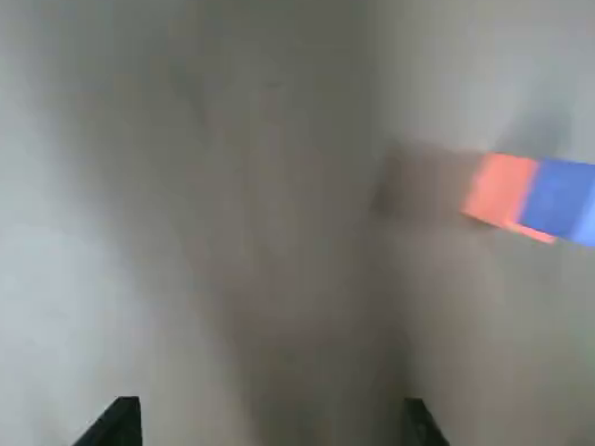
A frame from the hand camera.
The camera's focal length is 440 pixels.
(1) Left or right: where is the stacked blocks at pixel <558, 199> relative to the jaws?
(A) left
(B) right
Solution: (B) right
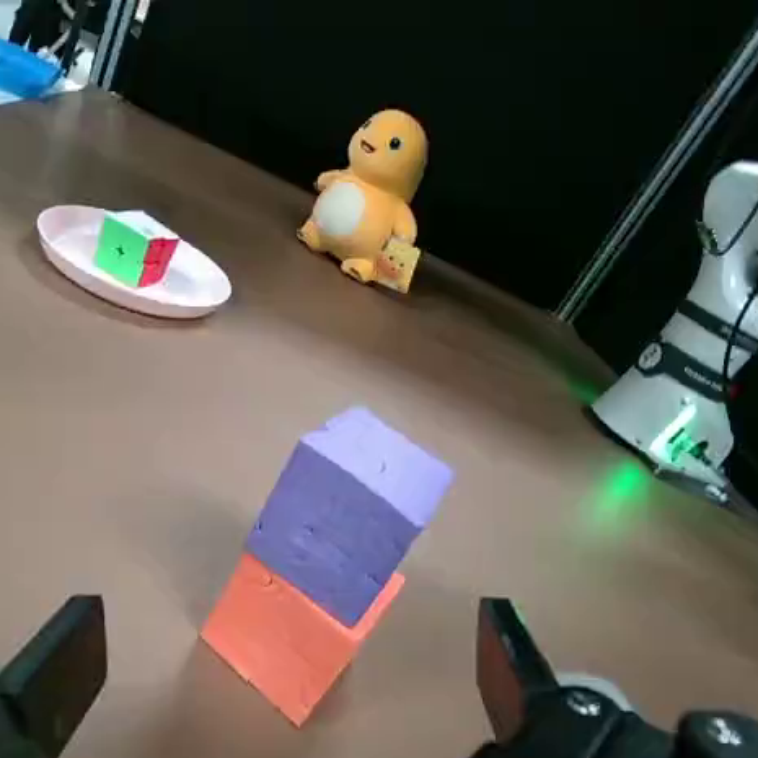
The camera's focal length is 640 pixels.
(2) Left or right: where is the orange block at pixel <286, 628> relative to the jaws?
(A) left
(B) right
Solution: (A) left
